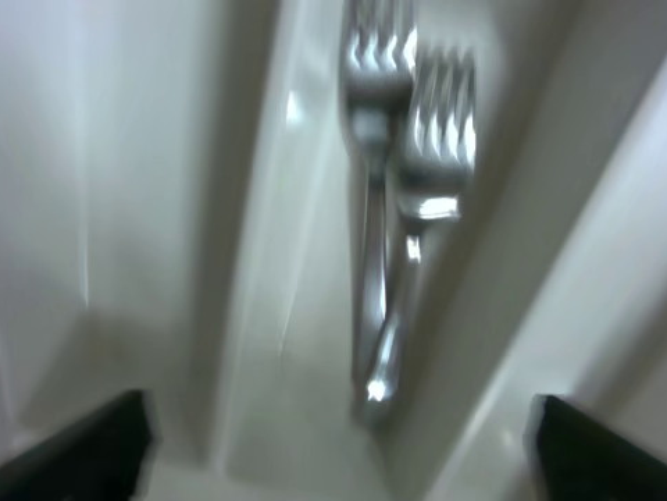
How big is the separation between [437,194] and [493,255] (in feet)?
0.11

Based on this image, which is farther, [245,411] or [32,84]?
[245,411]

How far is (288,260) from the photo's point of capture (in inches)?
8.22

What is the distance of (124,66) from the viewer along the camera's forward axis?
0.596ft

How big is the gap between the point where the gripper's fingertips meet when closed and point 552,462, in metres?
0.04

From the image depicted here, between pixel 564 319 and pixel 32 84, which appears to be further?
pixel 564 319

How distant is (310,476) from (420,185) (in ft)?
0.54

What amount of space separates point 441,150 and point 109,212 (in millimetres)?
155

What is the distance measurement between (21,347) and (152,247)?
7.2 cm

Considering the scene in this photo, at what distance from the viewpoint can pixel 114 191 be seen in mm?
209

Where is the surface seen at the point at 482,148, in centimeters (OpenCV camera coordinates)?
(5.9, -4.0, 17.7)

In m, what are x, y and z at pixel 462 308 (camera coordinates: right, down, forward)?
(0.057, 0.026, 0.200)

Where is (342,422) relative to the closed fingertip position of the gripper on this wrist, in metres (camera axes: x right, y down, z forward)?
(0.005, 0.062, 0.159)

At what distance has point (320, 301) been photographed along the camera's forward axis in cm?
22.1

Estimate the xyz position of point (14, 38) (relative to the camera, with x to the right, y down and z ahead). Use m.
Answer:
(-0.108, -0.072, 0.152)

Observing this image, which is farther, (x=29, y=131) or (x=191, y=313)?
(x=191, y=313)

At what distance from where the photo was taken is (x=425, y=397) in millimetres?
219

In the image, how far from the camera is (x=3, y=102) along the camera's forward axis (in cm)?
15.6

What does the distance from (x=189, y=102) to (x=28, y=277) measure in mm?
104

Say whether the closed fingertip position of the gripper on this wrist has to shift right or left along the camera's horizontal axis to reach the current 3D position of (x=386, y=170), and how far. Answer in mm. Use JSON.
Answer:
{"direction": "right", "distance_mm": 21}

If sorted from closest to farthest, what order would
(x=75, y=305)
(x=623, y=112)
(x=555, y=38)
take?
(x=623, y=112)
(x=555, y=38)
(x=75, y=305)

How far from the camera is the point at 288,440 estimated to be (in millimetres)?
247

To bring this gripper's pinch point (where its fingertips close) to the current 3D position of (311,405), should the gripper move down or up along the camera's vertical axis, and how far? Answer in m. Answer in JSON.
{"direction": "down", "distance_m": 0.053}

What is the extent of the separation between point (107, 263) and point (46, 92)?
0.290 feet

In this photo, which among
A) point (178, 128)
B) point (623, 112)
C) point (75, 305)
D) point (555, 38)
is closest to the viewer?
point (623, 112)

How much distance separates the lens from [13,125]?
0.16m

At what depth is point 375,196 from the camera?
191 mm
